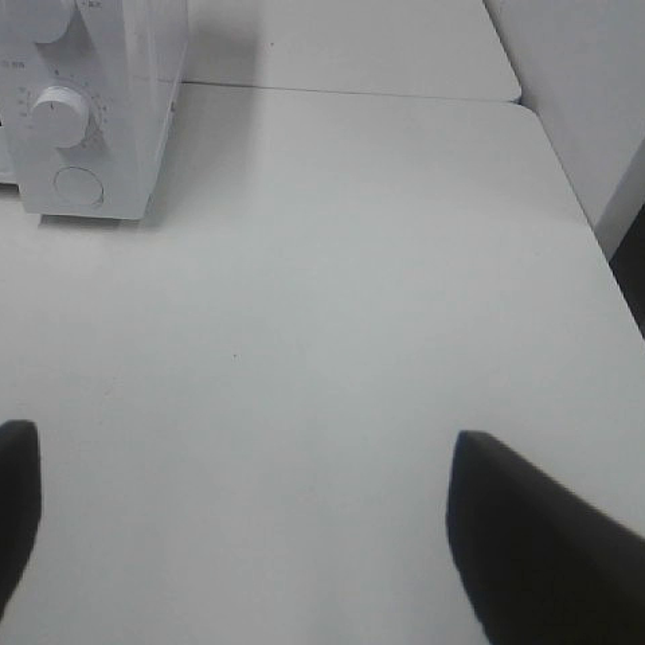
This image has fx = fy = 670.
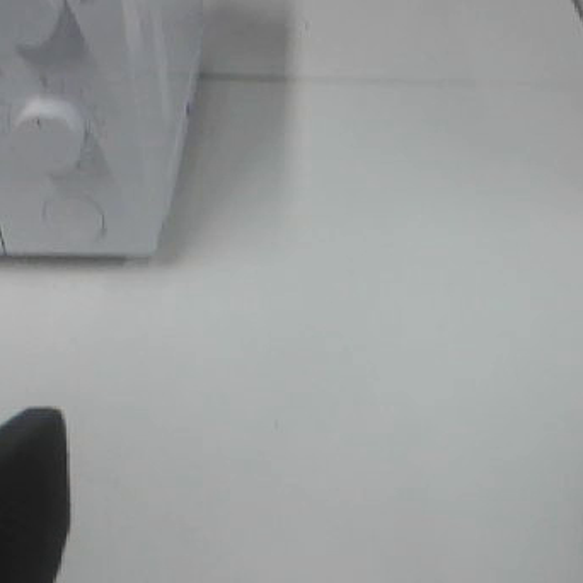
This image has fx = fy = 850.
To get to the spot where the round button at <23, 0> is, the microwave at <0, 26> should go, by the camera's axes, 1.4 cm to the right, 1.0 cm up and 0.8 cm back.
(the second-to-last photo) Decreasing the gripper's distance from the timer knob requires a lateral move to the left.
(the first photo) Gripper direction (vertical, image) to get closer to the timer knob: up.
